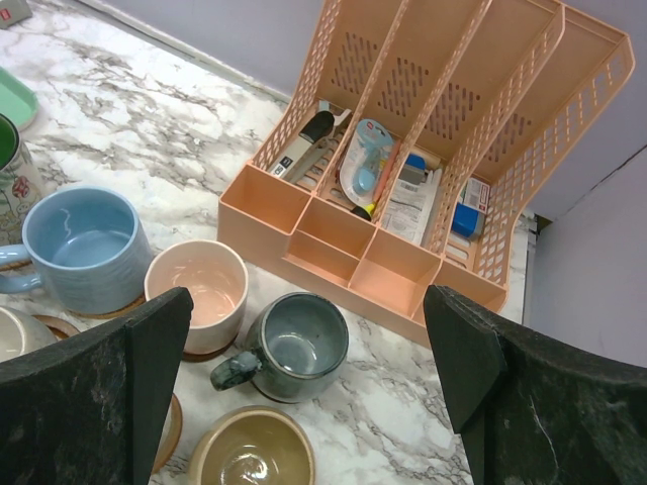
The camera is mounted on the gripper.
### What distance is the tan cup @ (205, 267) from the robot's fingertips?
27.5 cm away.

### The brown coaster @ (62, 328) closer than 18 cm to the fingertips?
No

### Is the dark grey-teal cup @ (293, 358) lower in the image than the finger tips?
Yes.

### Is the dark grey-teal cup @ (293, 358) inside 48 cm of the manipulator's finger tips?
Yes

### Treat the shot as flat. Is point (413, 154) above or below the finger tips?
In the shot, point (413, 154) is above the finger tips.

